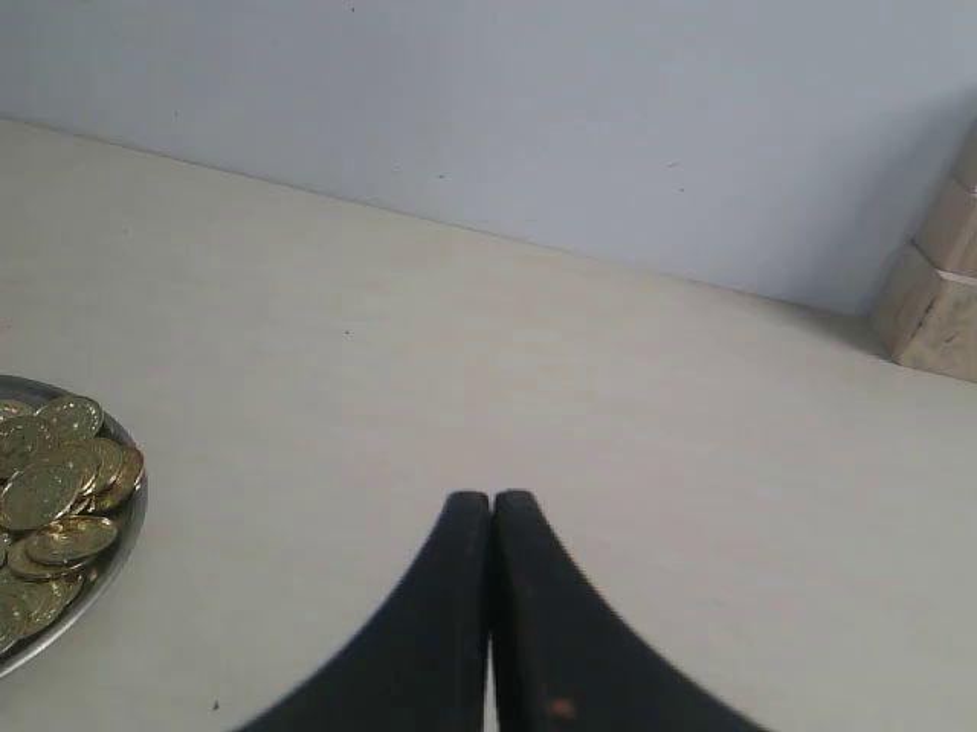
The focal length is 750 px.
**Question:** How far am I from the plate seen at [127, 525], measured at the fingertips?
**Answer:** 10 inches away.

